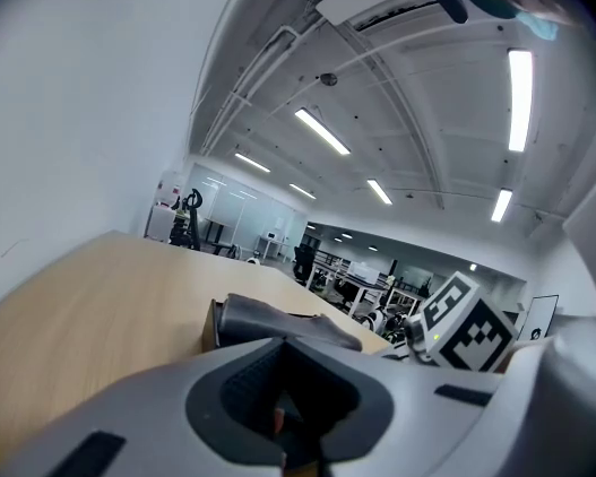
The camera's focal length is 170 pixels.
Tell me how far into the scene the cloth at <281, 318> sits, measured from the camera.
1) 0.30 meters
2) 0.65 meters
3) 0.14 meters
Answer: 1) 0.30 meters
is the camera less than 1 meter away from point <378, 114>
1) Yes
2) No
Answer: 2) No
which is nearer, point <303, 231> or point <157, 346>
1) point <303, 231>
2) point <157, 346>
Answer: 2) point <157, 346>
For point <368, 138> and point <252, 334>, whose distance to the camera is larger?
1) point <252, 334>
2) point <368, 138>
Answer: 2) point <368, 138>
What's the depth of point <270, 215> in this frame?
1) 5.39 meters
2) 2.67 meters
Answer: 1) 5.39 meters
What distance separates point <336, 156> from the camera?
1) 4.47 meters
2) 3.12 meters
Answer: 1) 4.47 meters
Give the 3D distance separating the cloth at <281, 318> and point <368, 138>.
1) 9.10 meters
2) 4.20 meters
Answer: 2) 4.20 meters
